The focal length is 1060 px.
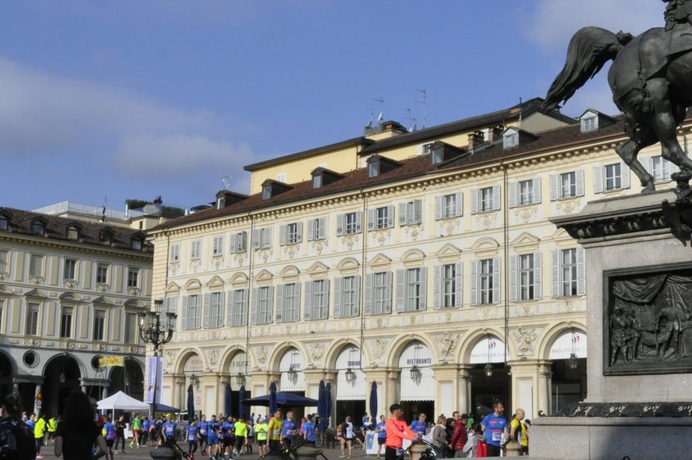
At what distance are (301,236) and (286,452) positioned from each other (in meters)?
41.2

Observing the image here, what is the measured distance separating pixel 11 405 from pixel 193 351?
48007 mm

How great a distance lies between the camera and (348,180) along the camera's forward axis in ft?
172

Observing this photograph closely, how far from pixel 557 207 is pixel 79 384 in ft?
112

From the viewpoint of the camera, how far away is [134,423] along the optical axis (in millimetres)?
52012

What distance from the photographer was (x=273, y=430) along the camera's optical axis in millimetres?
30414

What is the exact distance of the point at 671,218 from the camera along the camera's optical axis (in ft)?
35.6

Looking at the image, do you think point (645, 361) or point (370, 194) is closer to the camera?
point (645, 361)

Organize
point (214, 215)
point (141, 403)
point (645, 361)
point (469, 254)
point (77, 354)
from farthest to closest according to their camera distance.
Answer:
point (77, 354)
point (214, 215)
point (469, 254)
point (141, 403)
point (645, 361)

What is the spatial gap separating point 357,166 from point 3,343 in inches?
1052

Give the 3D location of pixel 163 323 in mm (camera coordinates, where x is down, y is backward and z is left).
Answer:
(4825, -56181, 9318)

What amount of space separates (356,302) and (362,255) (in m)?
2.19

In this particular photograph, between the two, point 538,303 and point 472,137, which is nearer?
point 538,303

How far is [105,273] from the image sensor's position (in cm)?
7374

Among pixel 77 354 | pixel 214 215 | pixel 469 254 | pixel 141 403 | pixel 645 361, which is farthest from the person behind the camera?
pixel 77 354

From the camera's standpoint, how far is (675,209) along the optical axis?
35.4ft

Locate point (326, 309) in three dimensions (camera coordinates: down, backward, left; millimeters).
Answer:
(3745, -50456, 880)

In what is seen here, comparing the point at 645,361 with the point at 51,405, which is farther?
the point at 51,405

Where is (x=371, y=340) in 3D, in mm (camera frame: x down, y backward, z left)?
(4977, -47892, -1145)

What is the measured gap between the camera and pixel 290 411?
45687 mm

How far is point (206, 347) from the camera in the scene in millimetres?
56340

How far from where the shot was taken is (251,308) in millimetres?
54344

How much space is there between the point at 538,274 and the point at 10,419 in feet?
113
